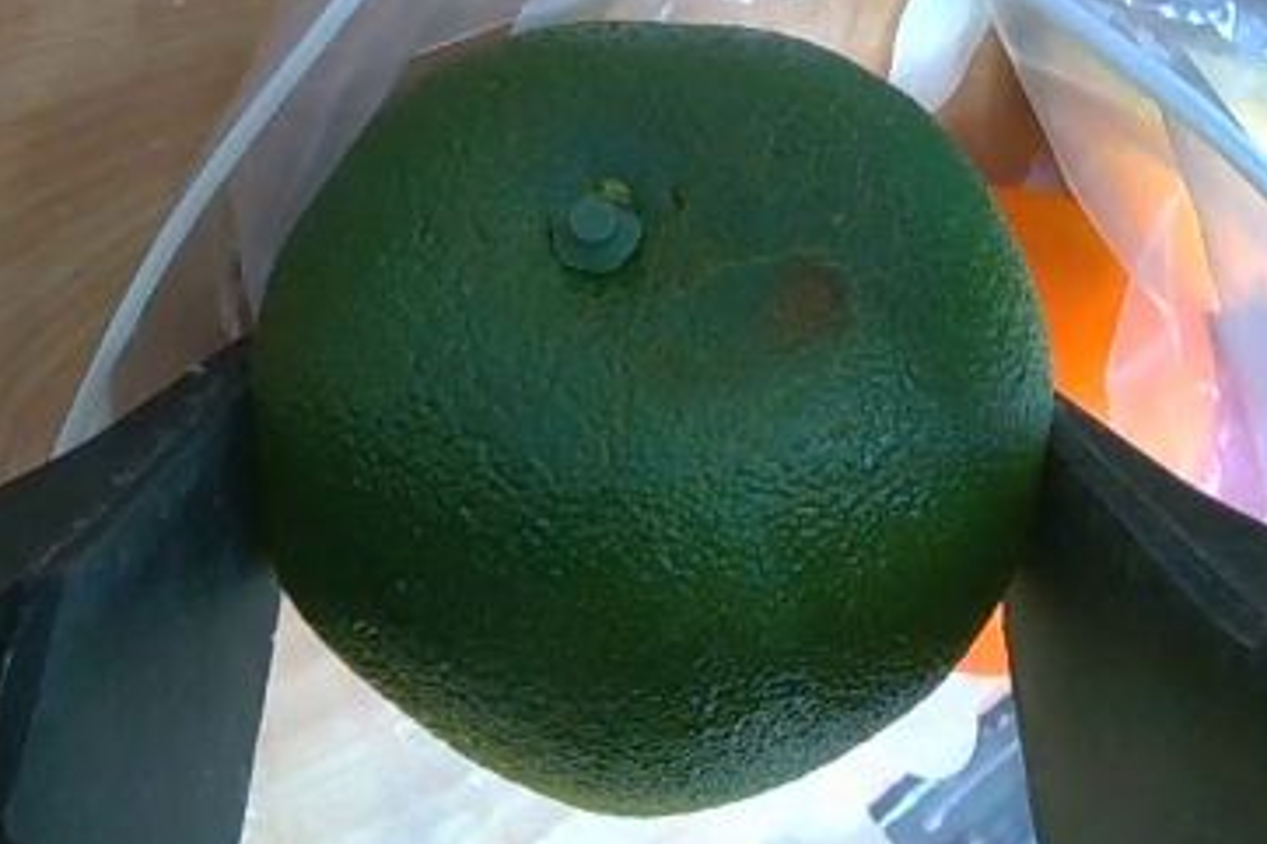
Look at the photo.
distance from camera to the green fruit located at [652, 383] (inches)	4.1
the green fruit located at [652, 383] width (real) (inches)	2.7
